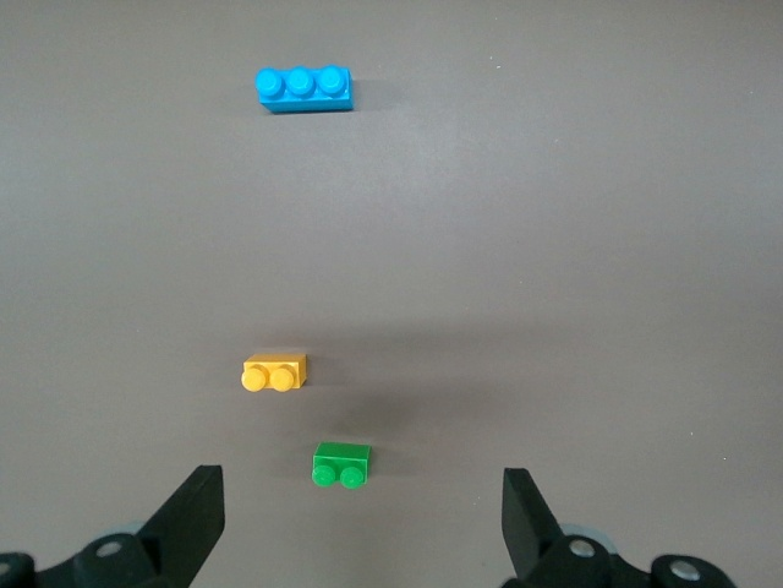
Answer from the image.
- the blue three-stud brick at (304, 88) distance from lens: 47.3 cm.
- width of the green two-stud brick at (341, 466) in scene: 6.4 cm.
- Euclidean the blue three-stud brick at (304, 88)–the green two-stud brick at (341, 466): 40.6 cm.
